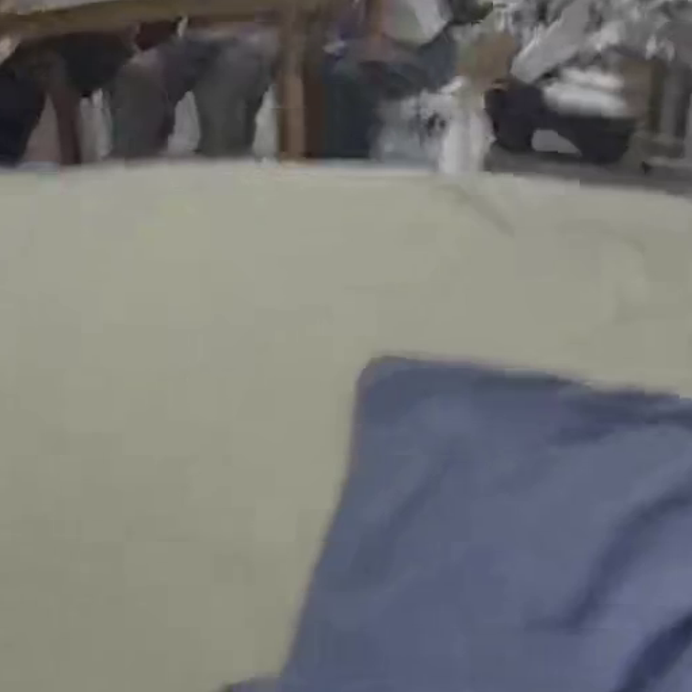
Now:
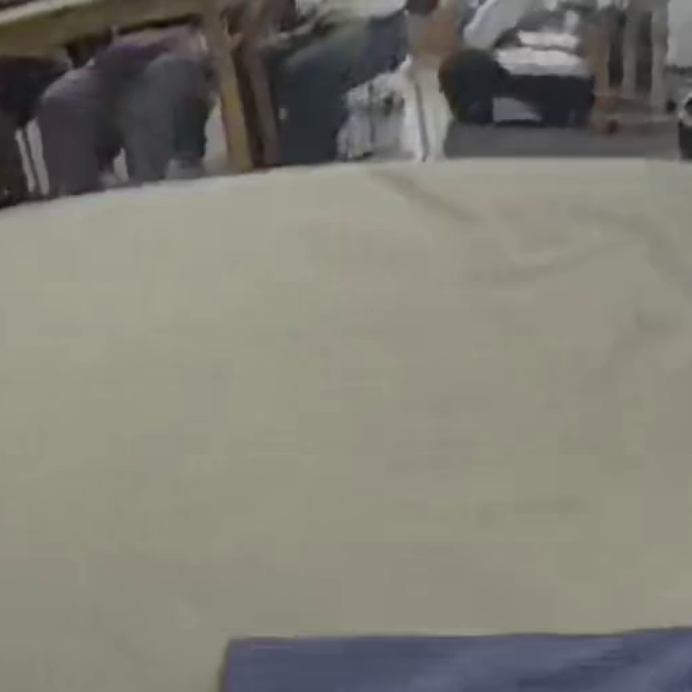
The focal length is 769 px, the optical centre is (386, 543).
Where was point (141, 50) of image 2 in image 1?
[210, 41]
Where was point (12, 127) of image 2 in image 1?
[78, 97]
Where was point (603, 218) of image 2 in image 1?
[620, 235]
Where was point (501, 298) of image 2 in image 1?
[532, 282]
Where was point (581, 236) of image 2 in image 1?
[601, 246]
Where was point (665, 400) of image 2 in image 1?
[651, 361]
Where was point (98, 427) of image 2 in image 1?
[213, 329]
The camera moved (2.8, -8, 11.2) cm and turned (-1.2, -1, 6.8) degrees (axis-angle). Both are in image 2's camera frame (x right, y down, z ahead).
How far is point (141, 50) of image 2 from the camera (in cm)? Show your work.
Same point in image 1: (210, 41)
Lens distortion: too large to triangulate
Depth ≈ 185.4 cm
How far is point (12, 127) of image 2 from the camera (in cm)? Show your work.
Same point in image 1: (78, 97)
Lens distortion: too large to triangulate
Depth ≈ 198.7 cm
